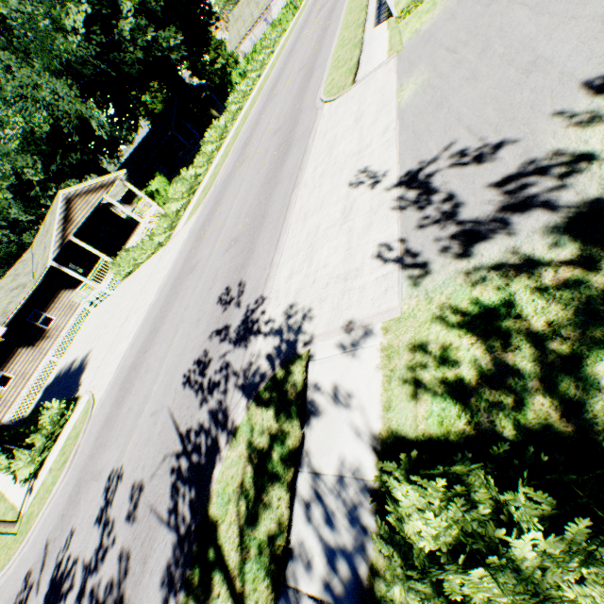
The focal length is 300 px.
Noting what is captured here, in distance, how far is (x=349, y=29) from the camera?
52.5ft

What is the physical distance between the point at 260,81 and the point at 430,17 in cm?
2759

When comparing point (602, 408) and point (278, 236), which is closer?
point (602, 408)

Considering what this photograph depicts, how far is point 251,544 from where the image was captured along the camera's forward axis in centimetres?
405

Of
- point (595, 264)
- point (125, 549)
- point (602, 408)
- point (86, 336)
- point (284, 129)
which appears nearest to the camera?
point (602, 408)

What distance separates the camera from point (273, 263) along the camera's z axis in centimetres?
805

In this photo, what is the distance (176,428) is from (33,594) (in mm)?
5790

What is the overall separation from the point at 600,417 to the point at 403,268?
2.94m

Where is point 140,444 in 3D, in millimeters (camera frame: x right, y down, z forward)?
(-4225, 3732, 7883)

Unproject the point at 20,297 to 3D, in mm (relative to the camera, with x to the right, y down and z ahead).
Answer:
(-21586, -325, 23141)

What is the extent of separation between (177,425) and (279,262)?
4.61 metres

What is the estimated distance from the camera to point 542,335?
314 centimetres

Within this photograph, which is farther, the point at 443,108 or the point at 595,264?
the point at 443,108

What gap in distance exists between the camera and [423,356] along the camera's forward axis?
12.8 ft

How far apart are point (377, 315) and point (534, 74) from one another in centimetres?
503

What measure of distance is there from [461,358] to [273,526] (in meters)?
3.24

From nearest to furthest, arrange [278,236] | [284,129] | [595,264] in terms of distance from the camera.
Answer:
[595,264]
[278,236]
[284,129]

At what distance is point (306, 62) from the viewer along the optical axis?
65.8ft

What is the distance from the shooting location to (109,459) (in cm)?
868

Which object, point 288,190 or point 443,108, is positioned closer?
point 443,108

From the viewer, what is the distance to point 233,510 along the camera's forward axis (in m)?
4.55

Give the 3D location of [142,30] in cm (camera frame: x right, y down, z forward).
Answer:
(-1199, -2034, 2264)

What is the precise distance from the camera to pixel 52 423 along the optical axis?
519 inches
